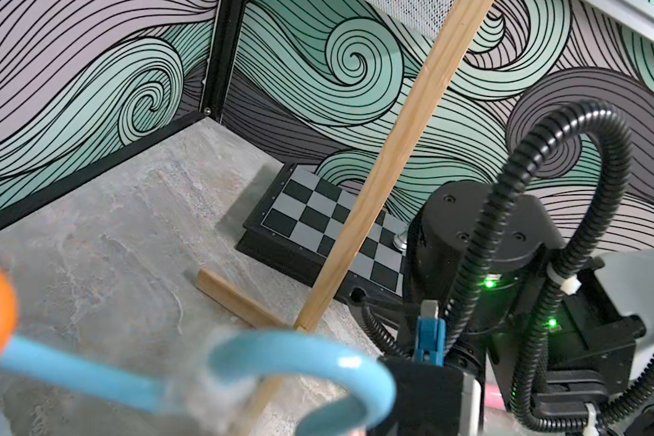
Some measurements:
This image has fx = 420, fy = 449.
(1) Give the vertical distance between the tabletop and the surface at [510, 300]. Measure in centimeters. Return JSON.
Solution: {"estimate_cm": 28}
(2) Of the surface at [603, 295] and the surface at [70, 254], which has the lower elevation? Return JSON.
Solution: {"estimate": "surface at [70, 254]"}
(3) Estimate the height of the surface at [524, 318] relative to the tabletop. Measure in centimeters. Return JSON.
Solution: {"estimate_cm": 27}
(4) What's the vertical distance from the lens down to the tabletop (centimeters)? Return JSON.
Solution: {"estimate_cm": 41}
